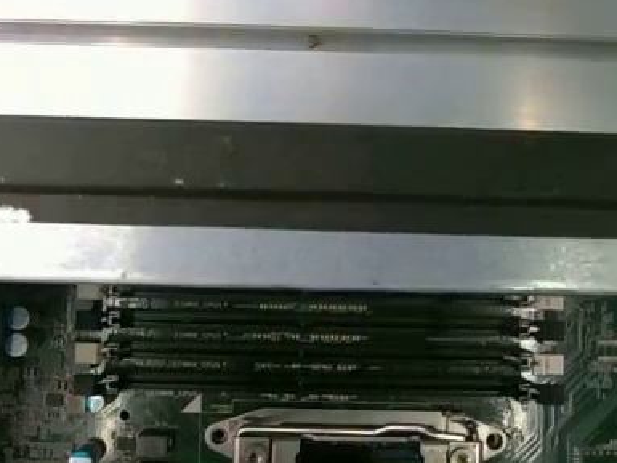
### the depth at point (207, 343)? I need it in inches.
8.5 inches

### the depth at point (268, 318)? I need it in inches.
8.5 inches

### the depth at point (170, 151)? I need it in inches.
2.8 inches

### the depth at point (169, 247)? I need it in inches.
2.8 inches

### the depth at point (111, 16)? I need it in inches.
9.7 inches

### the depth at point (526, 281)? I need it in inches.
2.8 inches

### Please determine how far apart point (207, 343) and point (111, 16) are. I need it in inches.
5.3 inches

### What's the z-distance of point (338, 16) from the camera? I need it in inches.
9.9 inches

